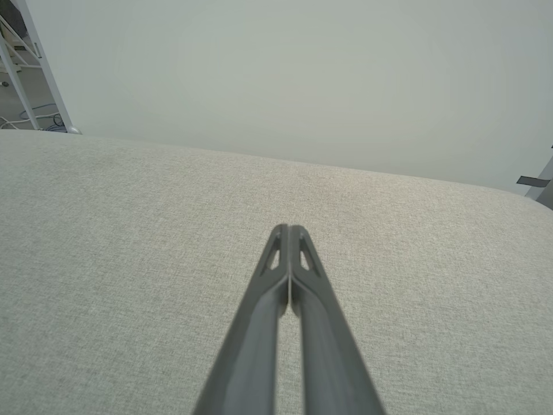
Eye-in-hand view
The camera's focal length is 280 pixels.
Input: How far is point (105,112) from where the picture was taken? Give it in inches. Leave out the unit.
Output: 28.6
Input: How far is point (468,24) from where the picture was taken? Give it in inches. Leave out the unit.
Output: 18.3
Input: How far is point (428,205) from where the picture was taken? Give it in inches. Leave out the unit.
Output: 14.7
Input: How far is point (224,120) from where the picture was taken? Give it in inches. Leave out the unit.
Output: 26.5
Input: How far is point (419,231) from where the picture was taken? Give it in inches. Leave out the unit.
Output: 12.8
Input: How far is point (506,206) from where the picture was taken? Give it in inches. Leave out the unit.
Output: 15.5
